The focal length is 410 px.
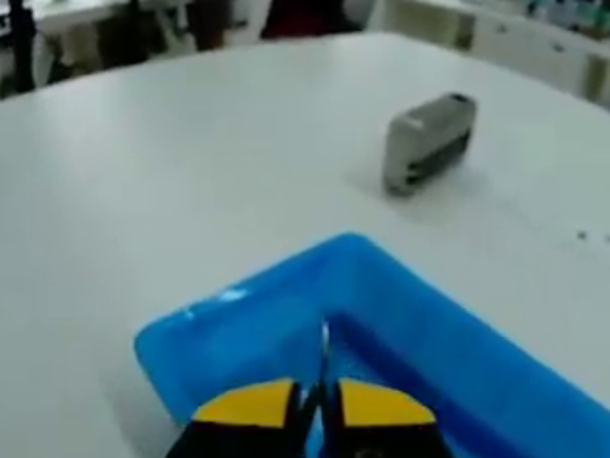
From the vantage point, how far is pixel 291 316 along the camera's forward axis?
7.98 inches

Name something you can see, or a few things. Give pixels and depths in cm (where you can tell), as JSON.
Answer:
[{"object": "tweezers", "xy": [324, 356]}, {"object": "blue container", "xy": [470, 368], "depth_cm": 16.8}]

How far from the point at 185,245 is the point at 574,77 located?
2309 mm

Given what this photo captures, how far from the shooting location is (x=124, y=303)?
0.23 meters

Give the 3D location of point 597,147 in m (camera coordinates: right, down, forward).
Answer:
(0.427, -0.106, 0.474)

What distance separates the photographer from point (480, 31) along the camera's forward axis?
2092 millimetres

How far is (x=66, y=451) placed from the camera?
14.6 cm

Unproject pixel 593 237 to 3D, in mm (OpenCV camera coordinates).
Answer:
(258, 16, 300)

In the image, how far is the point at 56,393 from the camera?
0.17 meters

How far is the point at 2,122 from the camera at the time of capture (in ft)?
1.38

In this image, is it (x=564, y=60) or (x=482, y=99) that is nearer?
(x=482, y=99)

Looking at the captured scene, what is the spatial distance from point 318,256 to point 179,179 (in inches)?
7.43

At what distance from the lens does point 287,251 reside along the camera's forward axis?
275 millimetres

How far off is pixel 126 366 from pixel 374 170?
27.1 cm

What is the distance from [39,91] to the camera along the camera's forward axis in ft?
1.68

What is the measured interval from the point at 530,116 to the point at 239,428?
0.62m

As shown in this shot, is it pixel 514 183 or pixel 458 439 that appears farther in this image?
pixel 514 183

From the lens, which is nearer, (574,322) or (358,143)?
(574,322)
